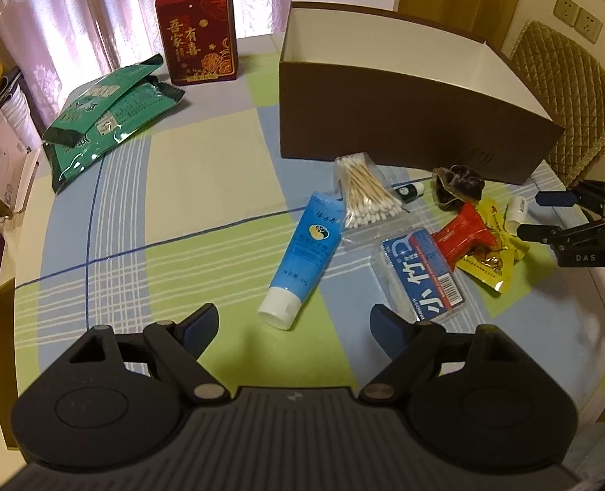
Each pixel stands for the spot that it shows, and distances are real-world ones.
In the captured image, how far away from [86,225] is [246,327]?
0.216m

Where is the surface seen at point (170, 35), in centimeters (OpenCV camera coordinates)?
(-18.6, -29.7, 29.9)

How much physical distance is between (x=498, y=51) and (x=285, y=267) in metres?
0.478

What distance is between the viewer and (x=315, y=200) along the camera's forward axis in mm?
280

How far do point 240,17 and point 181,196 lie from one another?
130.3cm

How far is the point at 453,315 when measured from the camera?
0.683ft

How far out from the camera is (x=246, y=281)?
24.2 cm

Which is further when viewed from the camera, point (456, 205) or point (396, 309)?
point (456, 205)

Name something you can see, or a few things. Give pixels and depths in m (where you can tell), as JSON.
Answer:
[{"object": "red sachet", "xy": [465, 231], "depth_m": 0.233}, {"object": "blue tube", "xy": [305, 251], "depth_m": 0.239}, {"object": "red gift box", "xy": [198, 41], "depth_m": 0.317}, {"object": "brown open box", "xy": [410, 118], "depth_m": 0.249}, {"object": "quilted chair", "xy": [570, 107]}, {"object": "blue-white pack", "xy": [422, 274], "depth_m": 0.218}]

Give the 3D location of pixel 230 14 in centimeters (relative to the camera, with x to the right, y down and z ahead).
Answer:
(-9.6, -31.6, 29.4)

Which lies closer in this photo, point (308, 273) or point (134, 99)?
point (308, 273)

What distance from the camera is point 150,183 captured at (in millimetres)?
287

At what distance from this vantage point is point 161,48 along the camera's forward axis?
39.46 inches

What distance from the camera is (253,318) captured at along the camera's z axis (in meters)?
0.226

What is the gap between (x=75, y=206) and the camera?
10.51 inches

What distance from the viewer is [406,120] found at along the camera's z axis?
253 mm

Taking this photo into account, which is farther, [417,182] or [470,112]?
[417,182]

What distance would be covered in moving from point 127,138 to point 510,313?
0.502 meters
